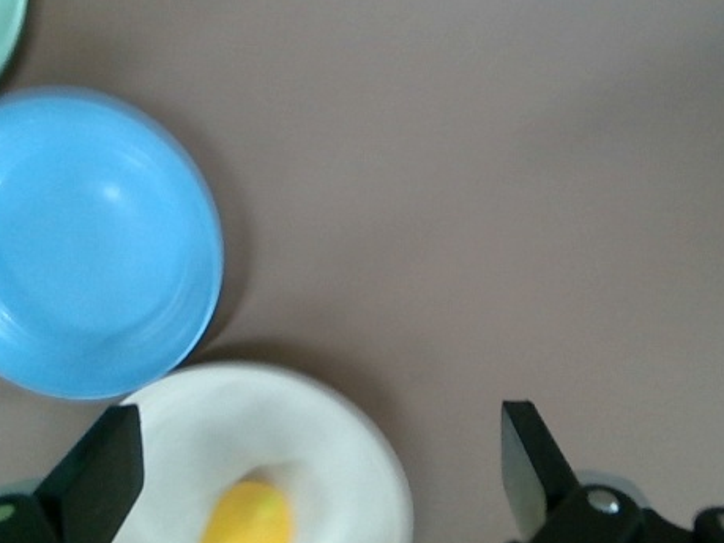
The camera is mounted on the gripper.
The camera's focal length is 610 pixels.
up-down alignment to the lemon at 248,534, tool frame (cm): down 18
the lemon at 248,534 forward distance from tips along the approach axis (cm): 20
the lemon at 248,534 lateral offset from jaws (cm): left 6
